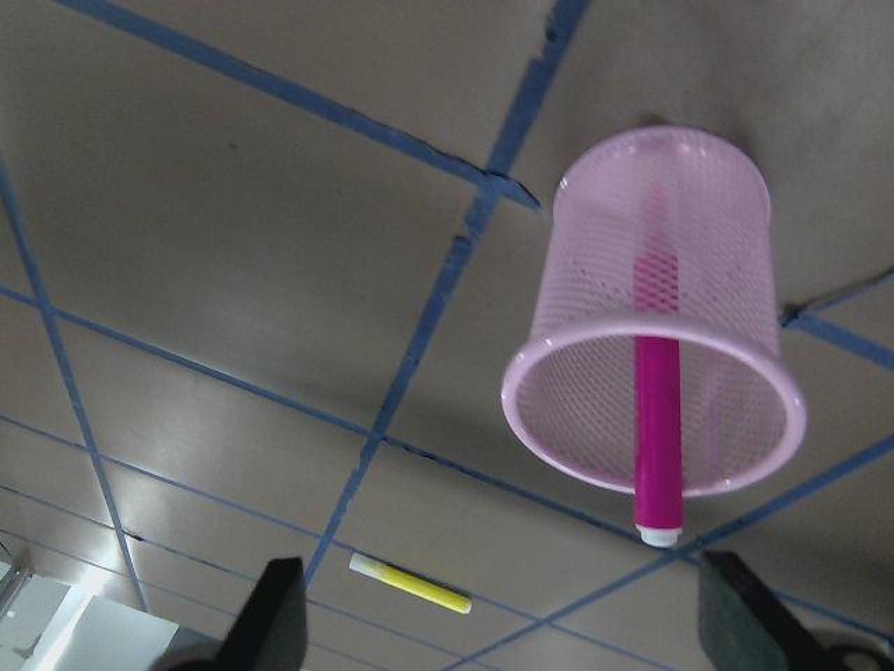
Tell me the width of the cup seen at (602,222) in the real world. approximately 7.9 centimeters
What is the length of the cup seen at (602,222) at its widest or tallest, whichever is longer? approximately 14.0 centimeters
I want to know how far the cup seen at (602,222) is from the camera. approximately 20.9 centimeters
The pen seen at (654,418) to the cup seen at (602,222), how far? approximately 6.5 centimeters
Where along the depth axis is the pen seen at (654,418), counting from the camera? approximately 20.8 centimeters
